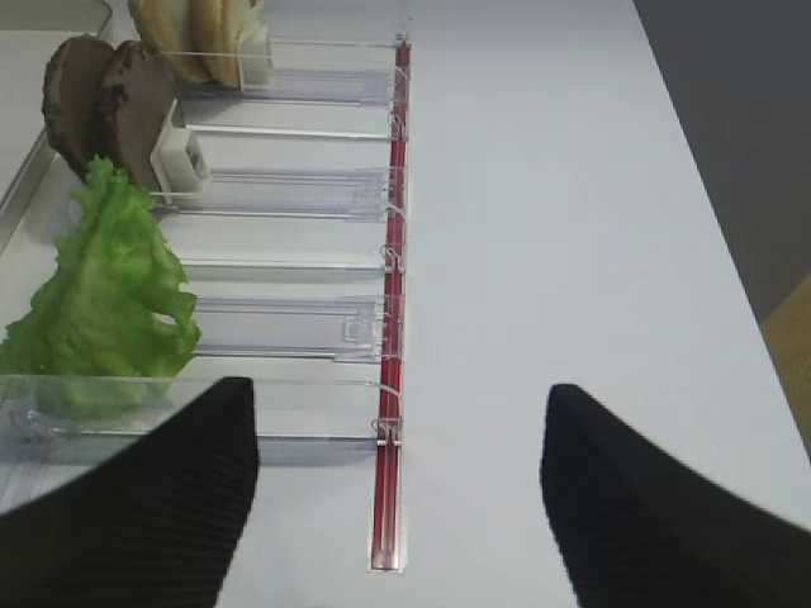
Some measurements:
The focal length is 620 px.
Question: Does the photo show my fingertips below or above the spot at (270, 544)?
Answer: The fingertips appear above the spot at (270, 544) in the photo.

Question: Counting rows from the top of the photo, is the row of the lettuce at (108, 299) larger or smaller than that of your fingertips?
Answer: The row number is smaller for the lettuce at (108, 299).

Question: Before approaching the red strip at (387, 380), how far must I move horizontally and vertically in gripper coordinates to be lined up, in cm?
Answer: Go 1.0 cm left and 9.4 cm down.

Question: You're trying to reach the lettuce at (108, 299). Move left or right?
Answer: The answer is left.

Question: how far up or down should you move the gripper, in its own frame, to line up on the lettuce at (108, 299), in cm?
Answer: Go 3.5 cm down.

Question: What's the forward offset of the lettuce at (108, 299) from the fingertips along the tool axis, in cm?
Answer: About 14.1 cm.

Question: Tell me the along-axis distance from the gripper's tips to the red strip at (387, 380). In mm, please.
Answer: Still 172 mm.

